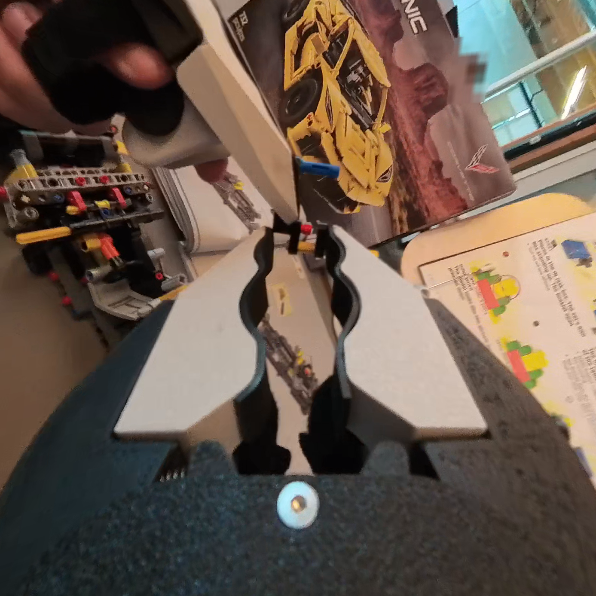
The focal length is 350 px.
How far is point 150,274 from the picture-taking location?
0.220m

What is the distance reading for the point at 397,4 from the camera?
14.45 inches

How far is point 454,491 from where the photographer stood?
54 mm

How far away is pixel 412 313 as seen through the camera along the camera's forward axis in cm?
9.0

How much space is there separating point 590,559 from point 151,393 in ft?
0.246

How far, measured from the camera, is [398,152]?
0.397 meters

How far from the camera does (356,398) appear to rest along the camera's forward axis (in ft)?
0.235

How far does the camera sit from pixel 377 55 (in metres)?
0.386

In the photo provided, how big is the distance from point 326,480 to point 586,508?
0.130 feet

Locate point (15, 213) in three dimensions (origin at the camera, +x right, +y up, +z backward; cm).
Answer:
(-15.1, 4.6, -18.4)

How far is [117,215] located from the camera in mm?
209

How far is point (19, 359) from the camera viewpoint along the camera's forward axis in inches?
7.36

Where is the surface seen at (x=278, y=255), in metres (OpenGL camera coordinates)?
(-0.023, 0.054, -0.416)

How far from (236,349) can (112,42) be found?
0.351 ft

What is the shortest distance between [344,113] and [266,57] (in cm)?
14.6

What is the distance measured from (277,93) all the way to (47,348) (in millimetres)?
413

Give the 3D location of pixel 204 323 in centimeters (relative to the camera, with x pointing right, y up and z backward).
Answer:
(-2.3, -0.6, -8.8)
